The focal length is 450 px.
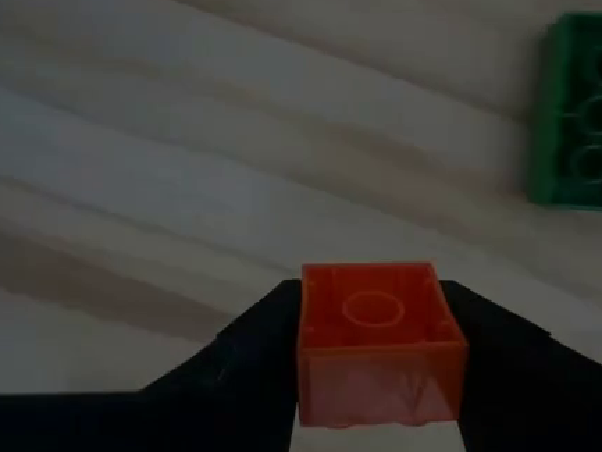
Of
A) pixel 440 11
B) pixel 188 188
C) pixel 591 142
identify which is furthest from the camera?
pixel 188 188

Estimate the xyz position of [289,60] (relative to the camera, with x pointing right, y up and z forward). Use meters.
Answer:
(-0.004, 0.066, 0.179)

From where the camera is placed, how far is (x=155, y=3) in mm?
183

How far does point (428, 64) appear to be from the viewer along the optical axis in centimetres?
17.1

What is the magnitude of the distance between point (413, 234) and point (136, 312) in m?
0.13

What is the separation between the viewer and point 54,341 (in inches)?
8.53

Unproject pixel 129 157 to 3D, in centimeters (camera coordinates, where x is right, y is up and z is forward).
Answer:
(-7.2, 2.9, 19.6)

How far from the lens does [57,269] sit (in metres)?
0.21

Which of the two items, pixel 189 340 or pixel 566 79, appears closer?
pixel 566 79

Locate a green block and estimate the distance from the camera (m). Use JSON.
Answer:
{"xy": [594, 109], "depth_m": 0.145}

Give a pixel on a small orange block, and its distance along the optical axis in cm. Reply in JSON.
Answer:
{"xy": [369, 338], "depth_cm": 8.6}

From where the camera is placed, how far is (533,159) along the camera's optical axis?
0.550 feet

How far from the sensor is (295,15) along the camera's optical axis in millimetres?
176

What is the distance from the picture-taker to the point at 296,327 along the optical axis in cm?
8.6

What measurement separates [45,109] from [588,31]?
213 mm

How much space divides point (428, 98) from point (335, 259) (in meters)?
0.07

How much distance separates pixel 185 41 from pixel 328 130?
0.07 m

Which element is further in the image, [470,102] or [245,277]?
[245,277]

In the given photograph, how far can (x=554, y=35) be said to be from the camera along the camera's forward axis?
15.0 cm
